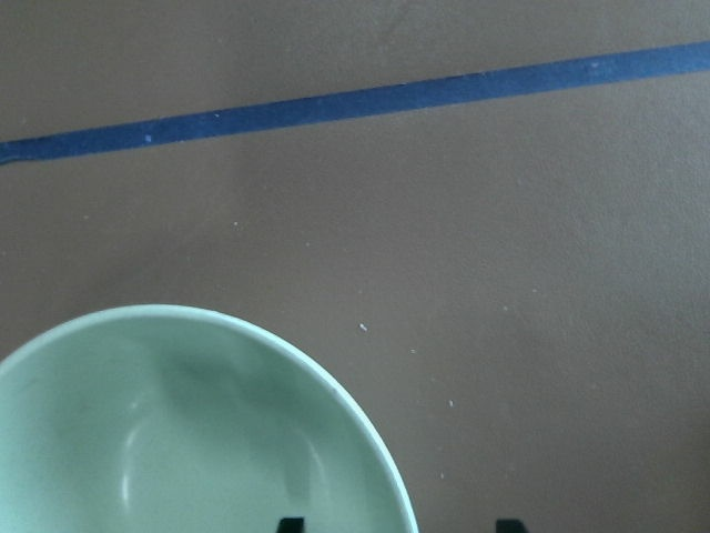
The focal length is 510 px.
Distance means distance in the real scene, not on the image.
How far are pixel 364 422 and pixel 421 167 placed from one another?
0.301 feet

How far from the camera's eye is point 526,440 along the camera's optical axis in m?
0.172

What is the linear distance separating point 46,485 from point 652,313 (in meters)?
0.208

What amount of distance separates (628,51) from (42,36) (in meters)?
0.222

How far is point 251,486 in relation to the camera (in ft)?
0.577

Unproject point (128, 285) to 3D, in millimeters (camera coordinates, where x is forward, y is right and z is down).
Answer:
(192, -85, 8)

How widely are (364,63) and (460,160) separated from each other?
0.050 metres

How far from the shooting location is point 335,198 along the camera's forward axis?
18.5 centimetres

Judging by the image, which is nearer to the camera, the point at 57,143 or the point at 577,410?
the point at 577,410

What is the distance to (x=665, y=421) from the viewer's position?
6.62 inches

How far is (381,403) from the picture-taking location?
17.8cm

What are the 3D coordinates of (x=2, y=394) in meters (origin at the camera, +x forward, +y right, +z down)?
(0.152, -0.105, 0.039)

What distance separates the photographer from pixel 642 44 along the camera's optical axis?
0.177 m

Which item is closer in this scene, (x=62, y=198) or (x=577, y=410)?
(x=577, y=410)

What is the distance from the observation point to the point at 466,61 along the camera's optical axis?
0.183 m

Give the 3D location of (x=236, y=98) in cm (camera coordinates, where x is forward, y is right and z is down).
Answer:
(19.2, -4.5, -6.2)

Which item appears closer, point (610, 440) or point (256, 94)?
point (610, 440)

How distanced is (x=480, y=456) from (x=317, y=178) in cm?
11.2

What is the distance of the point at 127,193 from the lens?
0.195m

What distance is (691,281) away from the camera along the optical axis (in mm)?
170

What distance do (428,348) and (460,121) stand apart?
81 mm
